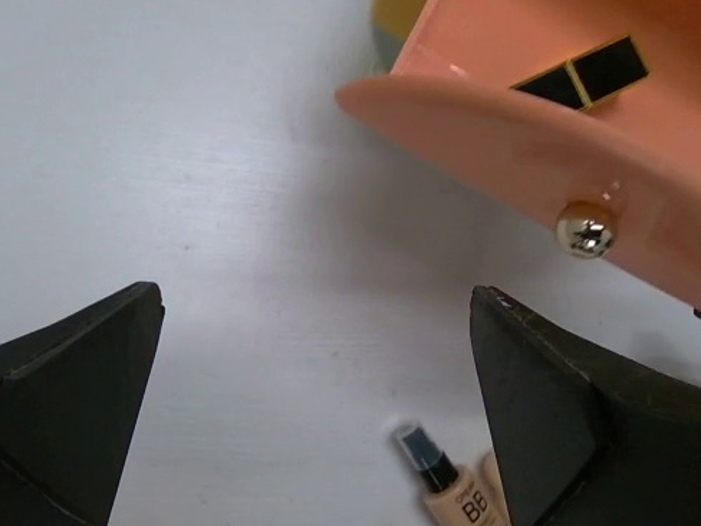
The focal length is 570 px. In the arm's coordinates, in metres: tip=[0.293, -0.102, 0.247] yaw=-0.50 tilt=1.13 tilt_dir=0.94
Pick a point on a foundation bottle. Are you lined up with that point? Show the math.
Foundation bottle: at (456, 497)
Spot straight below the gripper: (228, 335)
Gap right in the image ≈ 0.143 m
Gap up in the image ≈ -0.101 m
Image right, in the arm's axes = (cos(yaw), sin(yaw)) = (cos(-0.50), sin(-0.50)) = (0.878, -0.479)
Image up, in the arm's axes = (-sin(yaw), cos(yaw)) = (0.479, 0.878)
Move = gap right × image right + gap up × image up = 0.143 × (0.878, -0.479) + (-0.101) × (0.479, 0.878) = (0.077, -0.157) m
New position = tip + move = (0.293, -0.102) + (0.077, -0.157) = (0.370, -0.259) m
Length of the move = √(0.077² + (-0.157)²) = 0.175 m
Lined up (within 0.02 m)? 0.175 ≥ 0.02, so no
